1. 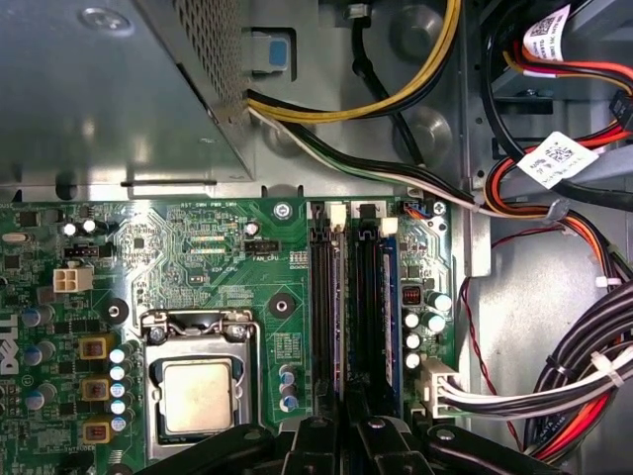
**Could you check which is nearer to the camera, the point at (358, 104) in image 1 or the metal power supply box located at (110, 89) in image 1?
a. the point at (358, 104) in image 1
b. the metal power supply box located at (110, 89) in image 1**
b

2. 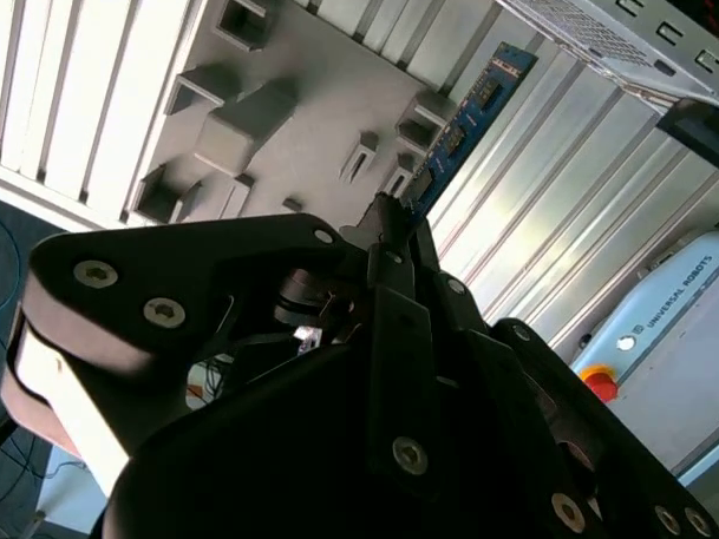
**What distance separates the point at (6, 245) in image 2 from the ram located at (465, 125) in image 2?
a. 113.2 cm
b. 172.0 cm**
b

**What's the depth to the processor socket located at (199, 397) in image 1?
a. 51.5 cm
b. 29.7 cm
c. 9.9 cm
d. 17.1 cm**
d

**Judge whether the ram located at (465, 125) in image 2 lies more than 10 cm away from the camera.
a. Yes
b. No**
a

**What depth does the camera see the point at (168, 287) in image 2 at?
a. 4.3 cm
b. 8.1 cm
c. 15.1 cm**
b

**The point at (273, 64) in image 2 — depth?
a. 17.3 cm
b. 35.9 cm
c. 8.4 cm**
b

